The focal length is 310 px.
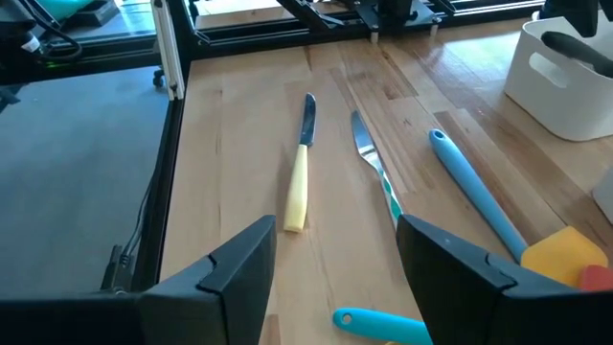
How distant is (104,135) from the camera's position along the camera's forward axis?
5.630ft

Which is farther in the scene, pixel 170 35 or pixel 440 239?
pixel 170 35

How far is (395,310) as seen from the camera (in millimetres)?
236

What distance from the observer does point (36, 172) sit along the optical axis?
1.548 meters

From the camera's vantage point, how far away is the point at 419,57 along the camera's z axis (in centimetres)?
48.5

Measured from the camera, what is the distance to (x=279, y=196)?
314mm

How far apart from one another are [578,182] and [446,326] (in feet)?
1.089

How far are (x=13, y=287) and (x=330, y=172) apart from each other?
1.443 m

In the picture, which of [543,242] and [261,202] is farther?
[261,202]

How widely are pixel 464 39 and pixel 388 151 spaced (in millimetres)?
310

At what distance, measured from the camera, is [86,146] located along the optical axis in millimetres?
1660

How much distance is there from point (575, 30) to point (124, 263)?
543mm

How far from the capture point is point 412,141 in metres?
0.360

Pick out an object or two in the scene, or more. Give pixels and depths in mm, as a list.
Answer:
- yellow-handled knife (299, 172): 321 mm
- blue spatula (475, 195): 295 mm

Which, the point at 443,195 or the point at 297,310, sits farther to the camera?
the point at 443,195

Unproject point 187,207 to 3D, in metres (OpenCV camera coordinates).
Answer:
(-0.125, 0.035, 0.310)

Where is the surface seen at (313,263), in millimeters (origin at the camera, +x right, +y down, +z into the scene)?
(1, 77, 265)

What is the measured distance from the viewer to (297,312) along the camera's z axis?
23.8 centimetres
